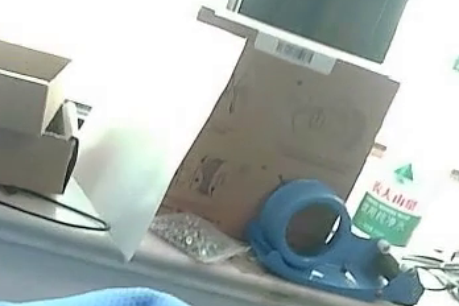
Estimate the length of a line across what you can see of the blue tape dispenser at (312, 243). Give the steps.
Physical size ≈ 14.1 cm
Opposite edges: (267, 199), (371, 301)
Size in the image = √((371 - 267)² + (301 - 199)²) = 146 px
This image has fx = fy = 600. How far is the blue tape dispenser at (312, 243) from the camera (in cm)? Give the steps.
Distance = focal length · physical size / size in the image = 600 · 14.1 / 146 = 57.9 cm
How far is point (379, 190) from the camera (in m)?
0.648
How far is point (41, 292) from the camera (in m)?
0.498
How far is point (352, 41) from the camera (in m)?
0.770
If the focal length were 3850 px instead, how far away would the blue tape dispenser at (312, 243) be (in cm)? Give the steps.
Distance = focal length · physical size / size in the image = 3850 · 14.1 / 146 = 371.8 cm
